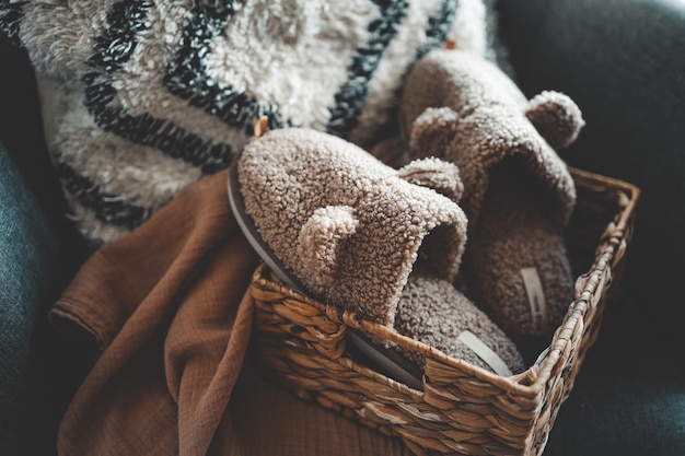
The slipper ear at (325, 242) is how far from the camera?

44.3 cm or so.

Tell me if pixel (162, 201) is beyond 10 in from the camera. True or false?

true

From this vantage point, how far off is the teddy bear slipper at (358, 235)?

Depth: 46.6 cm.

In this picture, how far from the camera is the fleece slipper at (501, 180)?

Close to 56.5 cm.

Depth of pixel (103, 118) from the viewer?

Looks like 54.7 cm.

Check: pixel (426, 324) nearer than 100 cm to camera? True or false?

true

